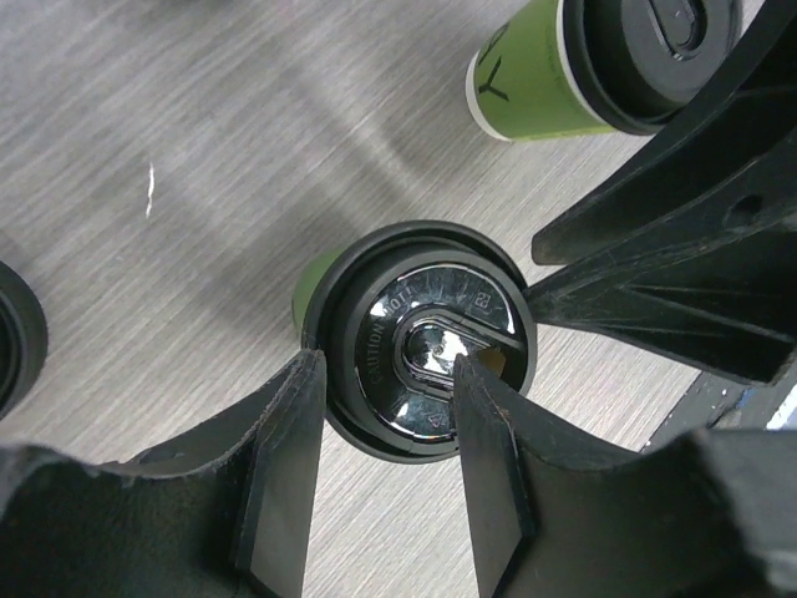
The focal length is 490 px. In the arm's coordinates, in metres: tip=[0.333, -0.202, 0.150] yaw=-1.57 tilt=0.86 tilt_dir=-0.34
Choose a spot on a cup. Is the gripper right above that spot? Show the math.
Cup: pixel (574, 67)
Where the gripper would land: (378, 356)
Gap right in the image ≈ 0.091 m
Gap up in the image ≈ 0.109 m
Image right, in the arm's axes = (cos(yaw), sin(yaw)) = (cos(-1.57), sin(-1.57)) = (0.001, -1.000)
Image up, in the arm's axes = (-sin(yaw), cos(yaw)) = (1.000, 0.001)
Move = gap right × image right + gap up × image up = 0.091 × (0.001, -1.000) + 0.109 × (1.000, 0.001) = (0.109, -0.091) m
New position = tip + move = (0.333, -0.202) + (0.109, -0.091) = (0.442, -0.293) m
Length of the move = √(0.109² + (-0.091)²) = 0.142 m
Lined up (within 0.02 m)? 0.142 ≥ 0.02, so no
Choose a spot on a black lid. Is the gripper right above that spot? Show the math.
Black lid: pixel (654, 50)
Where the gripper would land: (378, 356)
Gap right in the image ≈ 0.114 m
Gap up in the image ≈ 0.113 m
Image right, in the arm's axes = (cos(yaw), sin(yaw)) = (cos(-1.57), sin(-1.57)) = (0.001, -1.000)
Image up, in the arm's axes = (-sin(yaw), cos(yaw)) = (1.000, 0.001)
Move = gap right × image right + gap up × image up = 0.114 × (0.001, -1.000) + 0.113 × (1.000, 0.001) = (0.113, -0.114) m
New position = tip + move = (0.333, -0.202) + (0.113, -0.114) = (0.446, -0.316) m
Length of the move = √(0.113² + (-0.114)²) = 0.161 m
Lined up (within 0.02 m)? 0.161 ≥ 0.02, so no
